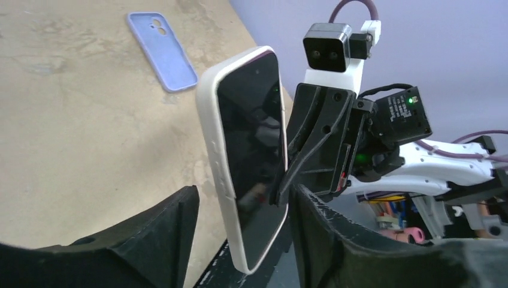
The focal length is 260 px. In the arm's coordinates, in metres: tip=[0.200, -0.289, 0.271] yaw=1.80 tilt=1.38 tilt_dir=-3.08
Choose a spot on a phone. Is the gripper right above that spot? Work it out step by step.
Phone: pixel (238, 95)
Going straight down, the gripper lands at: (241, 190)
Offset right in the picture ≈ -0.027 m
Offset up in the picture ≈ 0.039 m
Picture right, in the arm's axes = (cos(yaw), sin(yaw)) = (cos(1.80), sin(1.80)) = (-0.227, 0.974)
Picture up, in the arm's axes = (-sin(yaw), cos(yaw)) = (-0.974, -0.227)
Move = offset right · picture right + offset up · picture up = -0.027 · (-0.227, 0.974) + 0.039 · (-0.974, -0.227) = (-0.032, -0.035) m
New position = tip + move = (0.200, -0.289) + (-0.032, -0.035) = (0.168, -0.324) m
Distance to move = √((-0.032)² + (-0.035)²) = 0.047 m
Lined up (within 0.02 m)? 0.047 ≥ 0.02, so no
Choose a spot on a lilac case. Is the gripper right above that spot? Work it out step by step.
Lilac case: pixel (152, 31)
Going straight down, the gripper lands at: (241, 190)
Offset right in the picture ≈ -0.023 m
Offset up in the picture ≈ 0.352 m
Picture right, in the arm's axes = (cos(yaw), sin(yaw)) = (cos(1.80), sin(1.80)) = (-0.227, 0.974)
Picture up, in the arm's axes = (-sin(yaw), cos(yaw)) = (-0.974, -0.227)
Move = offset right · picture right + offset up · picture up = -0.023 · (-0.227, 0.974) + 0.352 · (-0.974, -0.227) = (-0.338, -0.102) m
New position = tip + move = (0.200, -0.289) + (-0.338, -0.102) = (-0.138, -0.391) m
Distance to move = √((-0.338)² + (-0.102)²) = 0.353 m
Lined up (within 0.02 m)? 0.353 ≥ 0.02, so no
